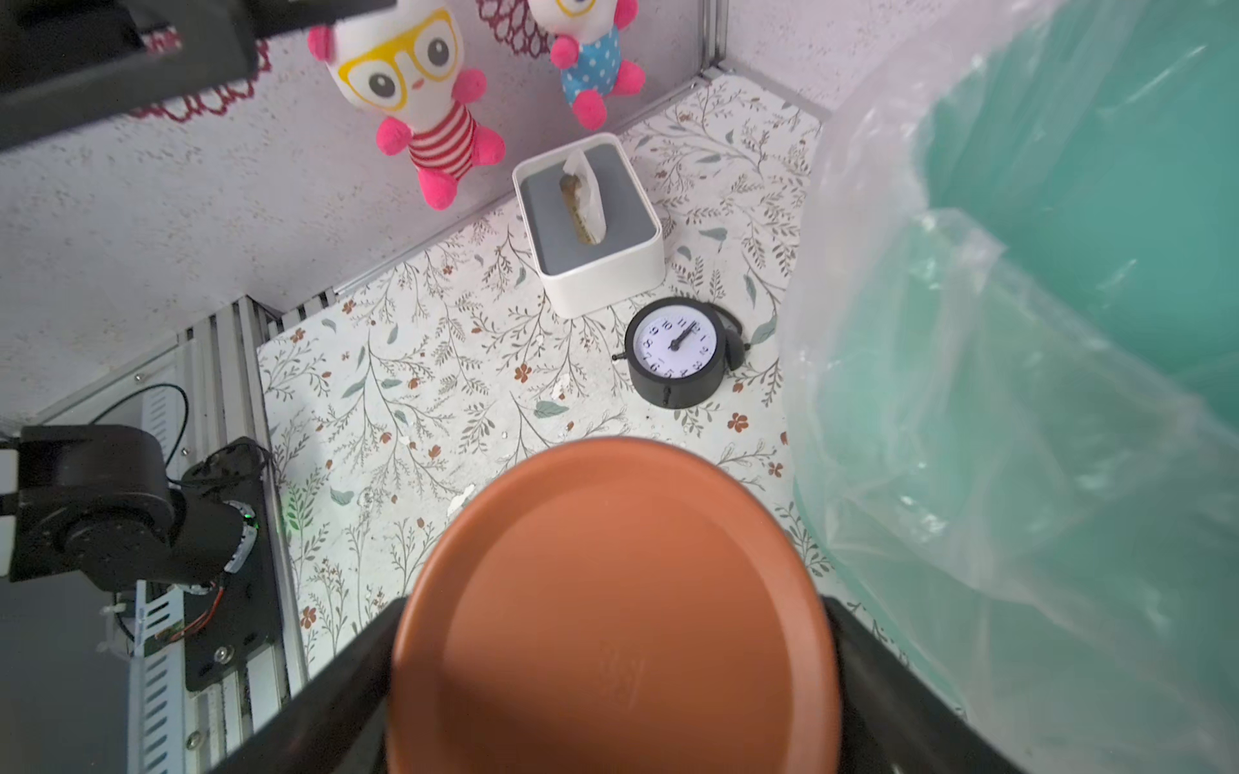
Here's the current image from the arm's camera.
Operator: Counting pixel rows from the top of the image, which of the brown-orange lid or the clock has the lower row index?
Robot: The clock.
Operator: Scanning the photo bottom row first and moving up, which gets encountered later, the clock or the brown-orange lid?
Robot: The clock.
